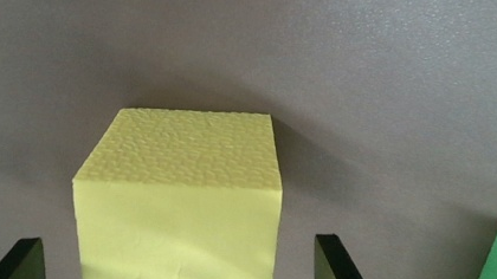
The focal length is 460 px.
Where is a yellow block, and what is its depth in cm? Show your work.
Pixel: (176, 190)
Opposite edges: (78, 228), (276, 238)
Size in pixels = sqrt((276 - 78)^2 + (238 - 228)^2) = 198 px
Real size ≈ 5.7 cm
Depth = focal length * real size / size in pixels = 460 * 5.7 / 198 = 13.2 cm
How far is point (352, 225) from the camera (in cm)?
19.1
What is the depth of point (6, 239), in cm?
20.9
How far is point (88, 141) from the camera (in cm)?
19.1
